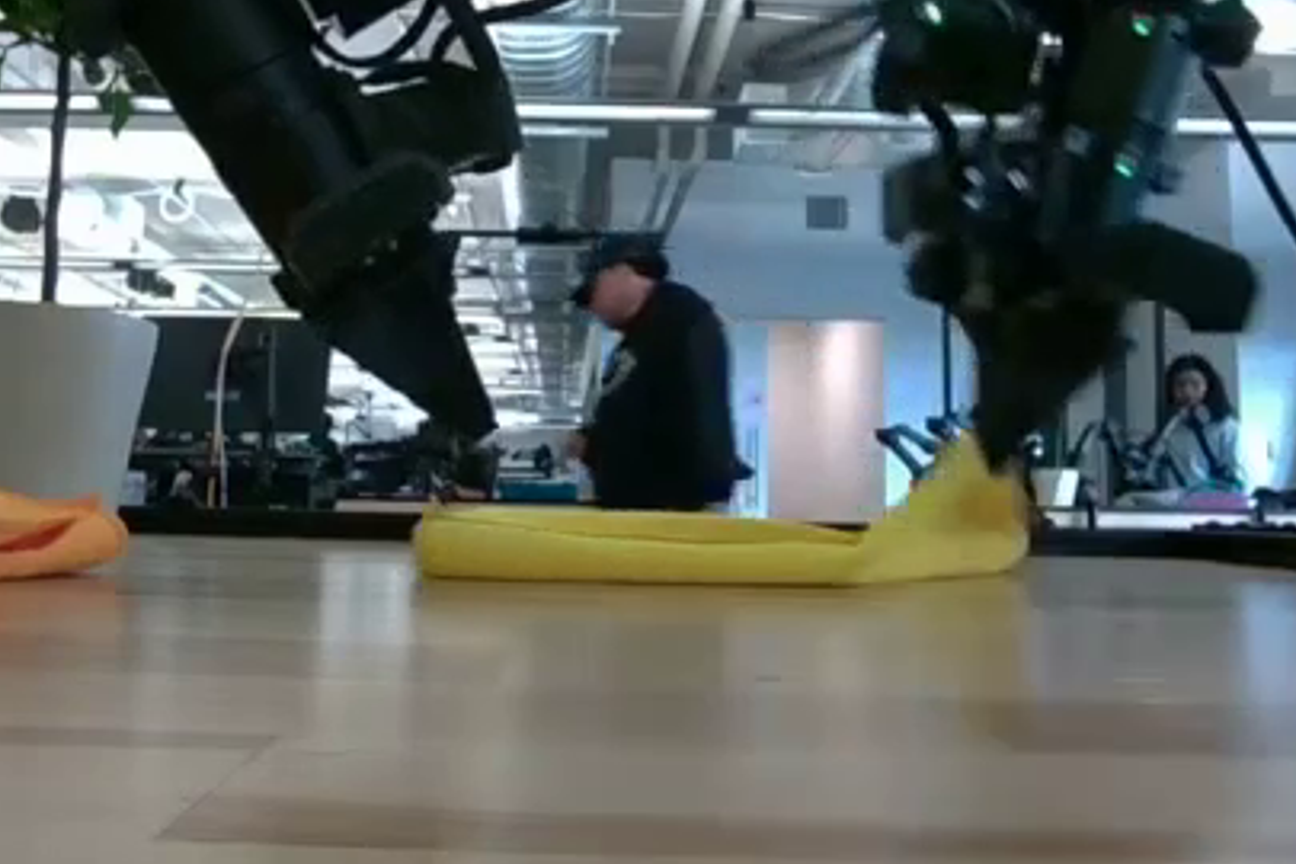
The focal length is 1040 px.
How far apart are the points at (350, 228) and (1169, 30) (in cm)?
35.2
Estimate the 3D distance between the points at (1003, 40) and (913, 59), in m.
0.037
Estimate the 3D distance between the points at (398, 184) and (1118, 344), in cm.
30.4
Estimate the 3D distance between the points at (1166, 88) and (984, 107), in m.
0.072
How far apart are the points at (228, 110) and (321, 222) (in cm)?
9.2
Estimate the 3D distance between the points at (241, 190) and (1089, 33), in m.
0.358
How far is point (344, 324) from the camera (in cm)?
37.2
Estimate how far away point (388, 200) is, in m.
0.321
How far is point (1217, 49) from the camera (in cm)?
44.8
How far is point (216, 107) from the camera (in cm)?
37.9
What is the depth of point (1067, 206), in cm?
43.7
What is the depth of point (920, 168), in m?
0.433
